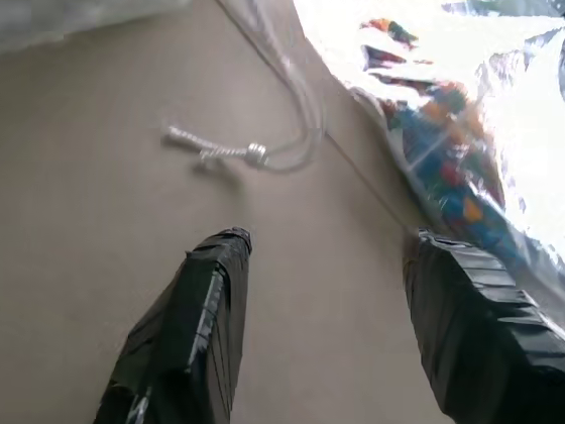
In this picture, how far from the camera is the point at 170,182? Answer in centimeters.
13.3 cm
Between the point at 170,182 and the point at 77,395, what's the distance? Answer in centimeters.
6.8 cm
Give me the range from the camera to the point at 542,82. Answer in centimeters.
24.9 cm
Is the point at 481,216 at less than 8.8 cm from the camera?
No
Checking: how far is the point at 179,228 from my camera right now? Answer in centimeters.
12.7 cm
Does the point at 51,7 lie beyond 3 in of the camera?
Yes
